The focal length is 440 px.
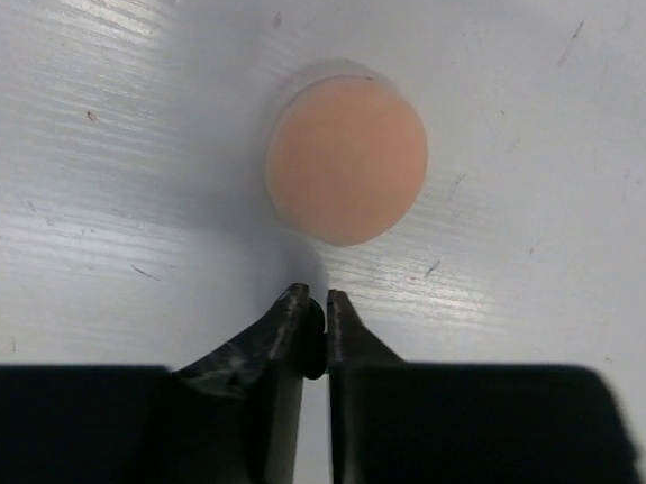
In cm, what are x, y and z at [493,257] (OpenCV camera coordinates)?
(7.7, 0.7, 19.7)

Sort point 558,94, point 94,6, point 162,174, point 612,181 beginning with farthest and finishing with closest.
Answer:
point 612,181, point 558,94, point 162,174, point 94,6

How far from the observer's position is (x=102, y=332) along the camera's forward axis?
0.557 feet

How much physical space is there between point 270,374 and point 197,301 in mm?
94

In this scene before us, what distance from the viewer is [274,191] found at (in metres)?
0.16

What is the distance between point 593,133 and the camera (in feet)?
0.60

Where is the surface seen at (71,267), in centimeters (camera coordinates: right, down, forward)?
(-8.9, 0.9, 15.6)

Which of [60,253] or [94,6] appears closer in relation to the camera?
[94,6]

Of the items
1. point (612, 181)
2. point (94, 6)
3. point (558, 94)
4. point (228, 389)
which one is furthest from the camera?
point (612, 181)

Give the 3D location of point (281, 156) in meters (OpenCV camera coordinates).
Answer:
(-0.014, -0.029, 0.152)

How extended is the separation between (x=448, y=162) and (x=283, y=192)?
67 mm

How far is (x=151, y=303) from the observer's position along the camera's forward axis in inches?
6.66

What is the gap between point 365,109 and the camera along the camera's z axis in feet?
0.49

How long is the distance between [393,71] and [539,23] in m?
0.06

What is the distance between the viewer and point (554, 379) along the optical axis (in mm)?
33

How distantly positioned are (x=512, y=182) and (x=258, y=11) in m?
0.12

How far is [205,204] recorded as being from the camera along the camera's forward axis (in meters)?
0.16

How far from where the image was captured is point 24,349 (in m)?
0.17

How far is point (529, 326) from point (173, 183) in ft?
0.60

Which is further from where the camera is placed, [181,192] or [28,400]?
[181,192]

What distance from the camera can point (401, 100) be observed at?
0.507ft

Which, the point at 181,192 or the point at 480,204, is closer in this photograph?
the point at 181,192

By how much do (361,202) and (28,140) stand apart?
109 mm
